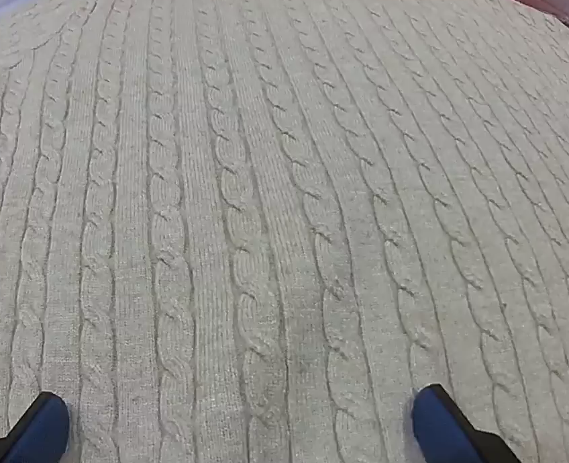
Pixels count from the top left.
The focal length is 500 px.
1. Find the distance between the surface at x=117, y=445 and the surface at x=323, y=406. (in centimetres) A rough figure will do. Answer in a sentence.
Measured point to point, the surface at x=117, y=445 and the surface at x=323, y=406 are 5cm apart.
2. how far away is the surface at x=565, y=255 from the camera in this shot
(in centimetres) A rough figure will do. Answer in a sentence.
From the viewpoint of this photo, the surface at x=565, y=255 is 17cm away.
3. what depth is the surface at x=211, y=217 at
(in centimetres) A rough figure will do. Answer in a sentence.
The camera's distance to the surface at x=211, y=217 comes out to 15cm.
